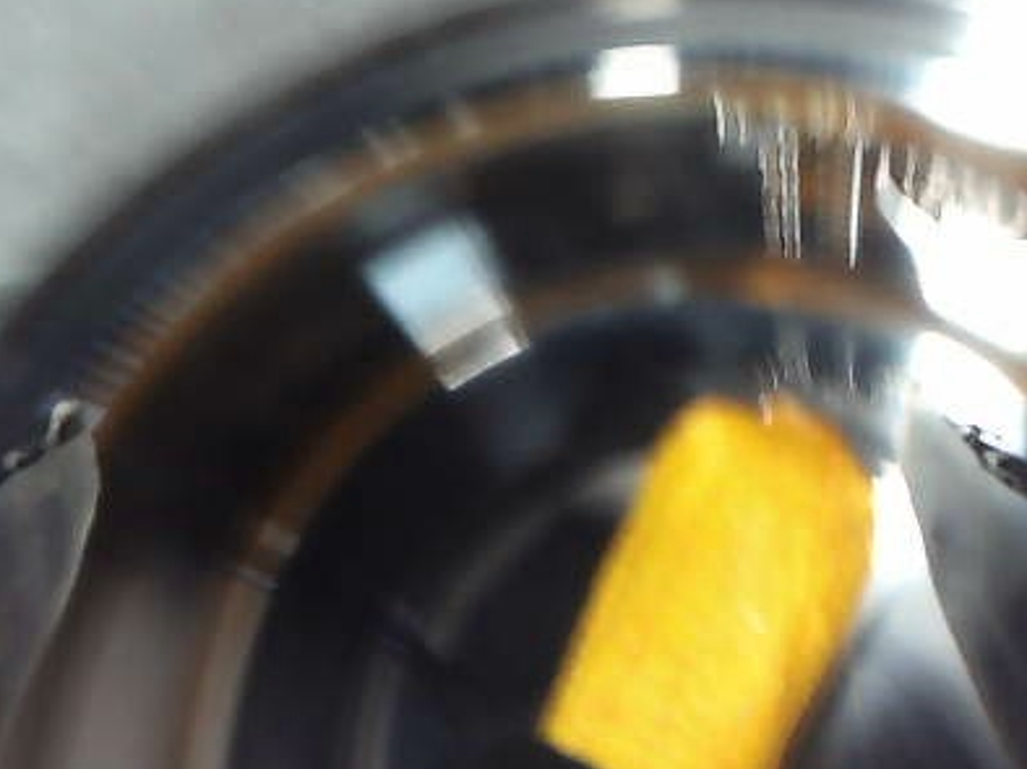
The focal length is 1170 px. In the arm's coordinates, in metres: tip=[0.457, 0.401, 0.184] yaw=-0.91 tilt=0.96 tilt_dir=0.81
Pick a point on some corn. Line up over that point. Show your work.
Corn: at (728, 587)
Where the gripper would land: (595, 616)
Gap right in the picture ≈ 0.022 m
Gap up in the picture ≈ 0.002 m
Picture right, in the arm's axes = (cos(yaw), sin(yaw)) = (cos(-0.91), sin(-0.91)) = (0.614, -0.790)
Picture up, in the arm's axes = (-sin(yaw), cos(yaw)) = (0.790, 0.614)
Move = gap right × picture right + gap up × picture up = 0.022 × (0.614, -0.790) + 0.002 × (0.790, 0.614) = (0.015, -0.016) m
New position = tip + move = (0.457, 0.401) + (0.015, -0.016) = (0.472, 0.385) m
Distance to move = √(0.015² + (-0.016)²) = 0.022 m
Lined up before the move (within 0.02 m)? 0.022 ≥ 0.02, so no
